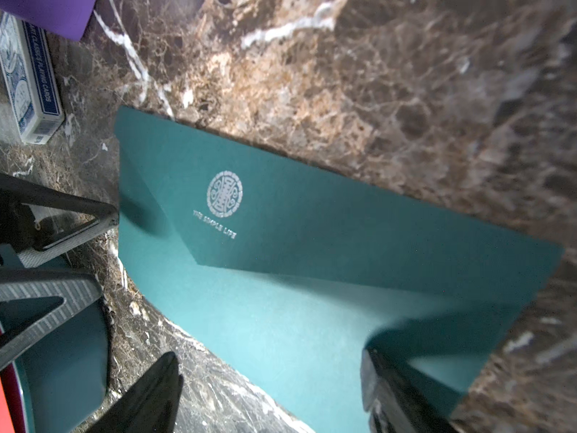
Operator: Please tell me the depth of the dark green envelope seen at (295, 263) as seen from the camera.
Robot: Looks like 10.7 cm.
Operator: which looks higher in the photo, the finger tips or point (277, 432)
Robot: In the photo, the finger tips appear higher than point (277, 432).
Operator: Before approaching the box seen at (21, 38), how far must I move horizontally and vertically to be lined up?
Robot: Jog 20.4 cm to the left and 12.5 cm up.
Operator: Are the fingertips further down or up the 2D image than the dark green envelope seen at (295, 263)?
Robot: The fingertips are further down in the 2D image.
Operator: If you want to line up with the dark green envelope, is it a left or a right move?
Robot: Easy: right.
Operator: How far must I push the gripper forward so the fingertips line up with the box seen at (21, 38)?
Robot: 17.6 cm.
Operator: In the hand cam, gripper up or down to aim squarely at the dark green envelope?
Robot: Looks like up.
